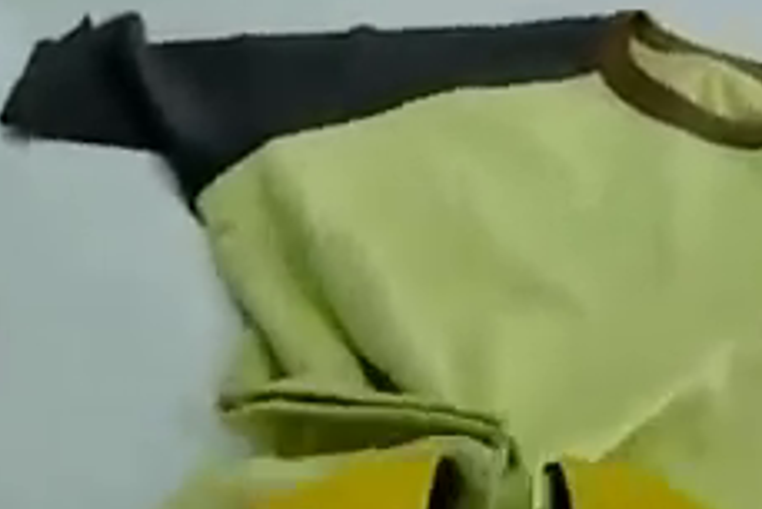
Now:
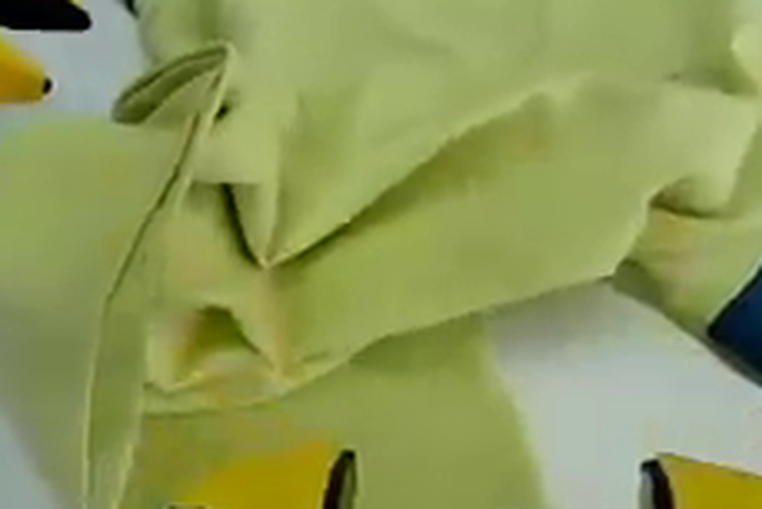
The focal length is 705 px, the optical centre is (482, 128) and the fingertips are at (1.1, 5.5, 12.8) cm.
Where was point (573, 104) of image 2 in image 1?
[729, 389]
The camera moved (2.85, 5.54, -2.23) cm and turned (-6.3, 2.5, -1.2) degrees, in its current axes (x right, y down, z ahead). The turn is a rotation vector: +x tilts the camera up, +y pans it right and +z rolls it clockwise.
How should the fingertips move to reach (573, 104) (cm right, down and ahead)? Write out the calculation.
Match in image 1: (729, 389)
Lens distortion: too large to triangulate
Depth by eye ≈ 19.5 cm
Right of the camera = (x − centre x) × depth / focal length = (573 − 482) × 19.5 / 705 = 2.5 cm
Down from the camera = (y − centre y) × depth / focal length = (104 − 128) × 19.5 / 705 = -0.7 cm
From the fingertips = (right, down, depth) − fingertips = (2.5, -0.7, 19.5) − (1.1, 5.5, 12.8) = (1.4, -6.2, 6.7) cm
Between the fingers? no
